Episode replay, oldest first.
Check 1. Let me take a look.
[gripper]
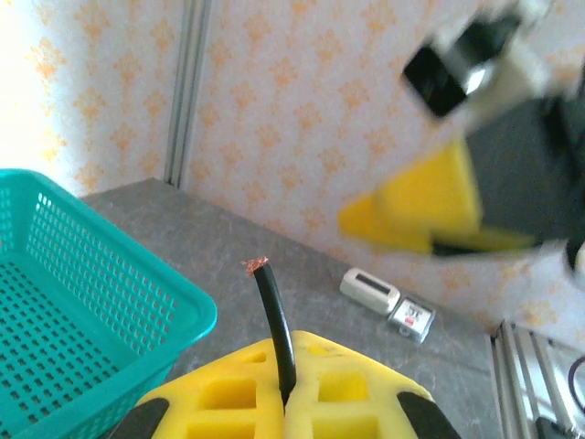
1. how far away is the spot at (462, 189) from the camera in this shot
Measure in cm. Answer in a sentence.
The estimated depth of the spot at (462, 189) from the camera is 12.7cm.
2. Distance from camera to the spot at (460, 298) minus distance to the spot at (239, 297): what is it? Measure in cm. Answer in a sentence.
Behind the spot at (239, 297), at a greater camera distance, sits the spot at (460, 298), by 15.5cm.
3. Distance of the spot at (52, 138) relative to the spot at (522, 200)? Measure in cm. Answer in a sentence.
The spot at (52, 138) lies at a distance from the spot at (522, 200) of about 62.4cm.
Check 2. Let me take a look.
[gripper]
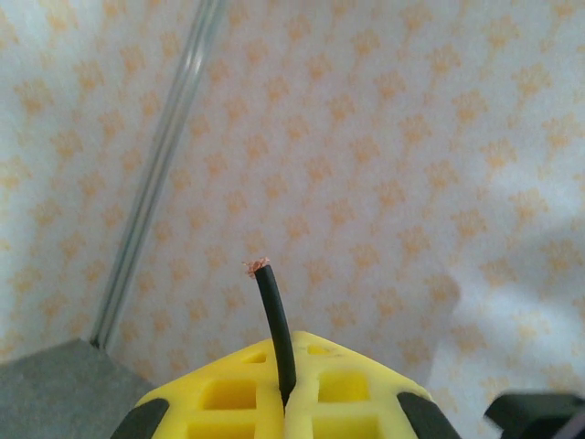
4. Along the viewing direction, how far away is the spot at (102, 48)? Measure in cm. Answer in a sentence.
The z-distance from the camera to the spot at (102, 48) is 59.0cm.
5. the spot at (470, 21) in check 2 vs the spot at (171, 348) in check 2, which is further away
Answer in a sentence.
Seen from the camera, of the spot at (470, 21) in check 2 and the spot at (171, 348) in check 2 the further one is the spot at (171, 348) in check 2.
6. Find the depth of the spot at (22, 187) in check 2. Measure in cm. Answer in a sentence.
The picture puts the spot at (22, 187) in check 2 at a depth of 56.0cm.
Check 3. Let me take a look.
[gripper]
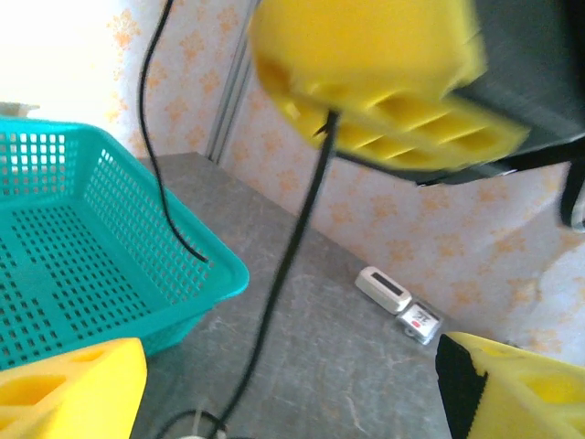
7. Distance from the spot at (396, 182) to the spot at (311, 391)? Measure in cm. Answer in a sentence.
The distance separating the spot at (311, 391) and the spot at (396, 182) is roughly 43.4cm.
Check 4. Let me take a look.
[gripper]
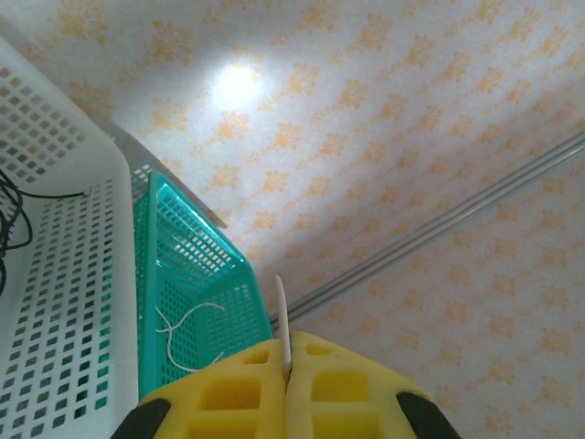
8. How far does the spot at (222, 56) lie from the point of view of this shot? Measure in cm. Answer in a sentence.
From where the picture was taken, the spot at (222, 56) is about 46.3cm away.
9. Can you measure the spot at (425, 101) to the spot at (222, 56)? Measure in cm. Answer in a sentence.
The real-world distance between the spot at (425, 101) and the spot at (222, 56) is approximately 37.1cm.
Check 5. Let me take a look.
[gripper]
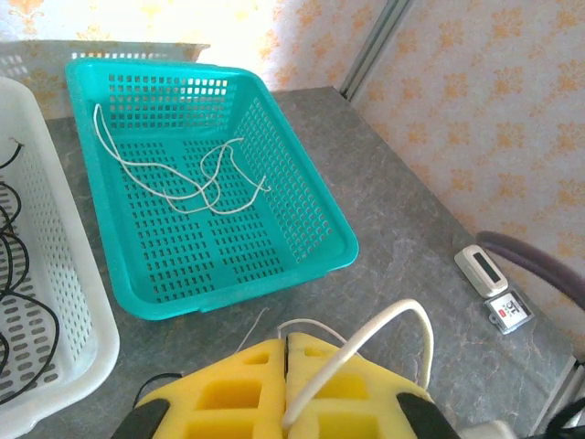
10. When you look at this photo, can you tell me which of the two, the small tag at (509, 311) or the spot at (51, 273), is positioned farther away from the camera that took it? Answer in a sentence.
Out of the small tag at (509, 311) and the spot at (51, 273), the one further from the camera is the small tag at (509, 311).
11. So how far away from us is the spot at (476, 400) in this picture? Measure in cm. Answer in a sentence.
In this image, the depth of the spot at (476, 400) is roughly 47.9cm.
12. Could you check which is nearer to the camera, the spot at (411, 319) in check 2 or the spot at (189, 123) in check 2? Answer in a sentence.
Comparing how far the spot at (411, 319) in check 2 and the spot at (189, 123) in check 2 are from the camera, the nearer is the spot at (411, 319) in check 2.
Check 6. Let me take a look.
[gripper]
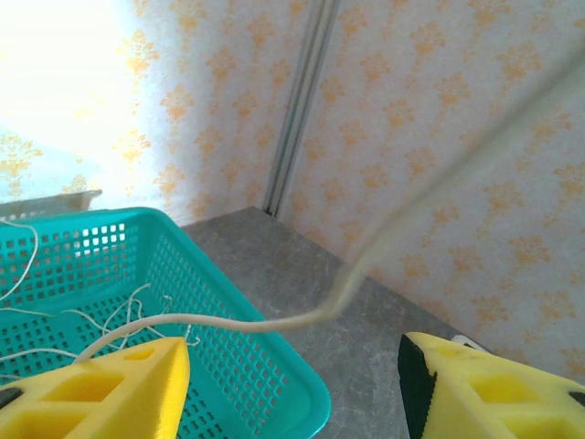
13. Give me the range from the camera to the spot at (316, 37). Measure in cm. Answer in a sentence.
The range from the camera to the spot at (316, 37) is 66.6cm.
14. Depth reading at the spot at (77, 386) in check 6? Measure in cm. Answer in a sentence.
Judging by eye, the spot at (77, 386) in check 6 is 7.1cm from the camera.
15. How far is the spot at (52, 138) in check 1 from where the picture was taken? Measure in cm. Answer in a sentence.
Looking through the camera, the spot at (52, 138) in check 1 is about 54.8cm away.
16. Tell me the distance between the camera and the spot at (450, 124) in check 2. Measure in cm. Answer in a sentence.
The depth of the spot at (450, 124) in check 2 is 61.7cm.
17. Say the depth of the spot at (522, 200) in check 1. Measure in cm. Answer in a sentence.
The picture puts the spot at (522, 200) in check 1 at a depth of 12.8cm.
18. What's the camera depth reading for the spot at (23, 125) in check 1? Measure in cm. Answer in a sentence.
The camera sees the spot at (23, 125) in check 1 at a depth of 50.2cm.
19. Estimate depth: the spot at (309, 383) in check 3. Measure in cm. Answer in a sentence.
The scene depth at the spot at (309, 383) in check 3 is 40.2cm.
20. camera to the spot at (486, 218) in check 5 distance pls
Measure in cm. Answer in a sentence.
The distance between the lens and the spot at (486, 218) in check 5 is 72.1cm.
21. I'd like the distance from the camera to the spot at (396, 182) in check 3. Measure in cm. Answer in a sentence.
Along the camera's viewing axis, the spot at (396, 182) in check 3 is 68.8cm out.
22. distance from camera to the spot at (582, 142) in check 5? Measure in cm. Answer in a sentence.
From the lens, the spot at (582, 142) in check 5 is about 57.2cm away.
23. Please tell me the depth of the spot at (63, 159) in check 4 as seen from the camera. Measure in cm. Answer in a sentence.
The spot at (63, 159) in check 4 lies at roughly 38.8cm from the camera.
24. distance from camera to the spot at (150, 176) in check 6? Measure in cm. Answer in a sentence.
Relative to the camera, the spot at (150, 176) in check 6 sits at a depth of 55.9cm.
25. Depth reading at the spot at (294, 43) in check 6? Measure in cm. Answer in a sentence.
Relative to the camera, the spot at (294, 43) in check 6 sits at a depth of 66.2cm.
